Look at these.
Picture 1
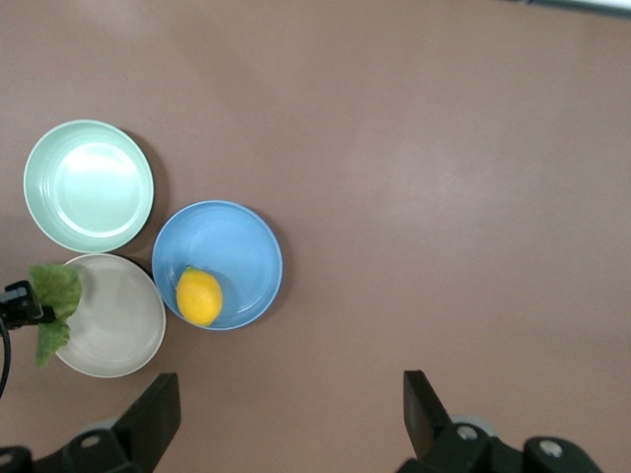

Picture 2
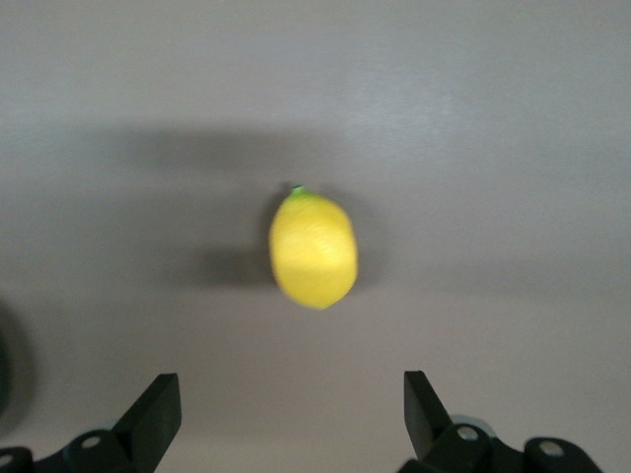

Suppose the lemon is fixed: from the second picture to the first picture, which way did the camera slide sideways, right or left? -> Right.
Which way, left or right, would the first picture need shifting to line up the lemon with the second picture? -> Right.
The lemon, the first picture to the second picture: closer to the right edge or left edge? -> Right edge.
